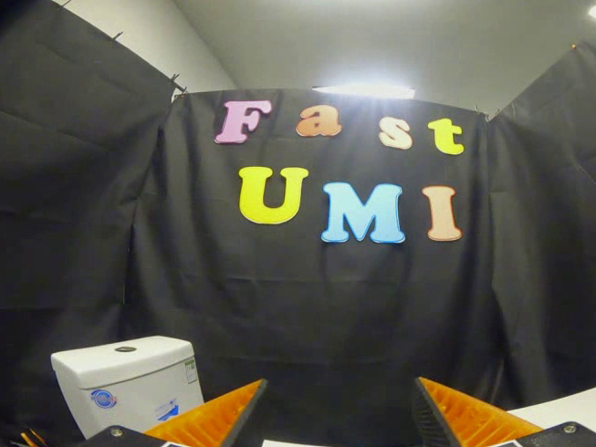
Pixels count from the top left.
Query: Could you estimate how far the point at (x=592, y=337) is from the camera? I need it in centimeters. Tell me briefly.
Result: 46.4 centimetres from the camera.
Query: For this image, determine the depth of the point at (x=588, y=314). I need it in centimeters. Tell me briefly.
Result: About 51.5 centimetres from the camera.
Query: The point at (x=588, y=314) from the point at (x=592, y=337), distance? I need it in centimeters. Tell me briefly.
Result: Roughly 8.8 centimetres in a straight line.
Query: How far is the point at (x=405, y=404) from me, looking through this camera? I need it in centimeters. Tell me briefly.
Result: 93.6 centimetres from the camera.
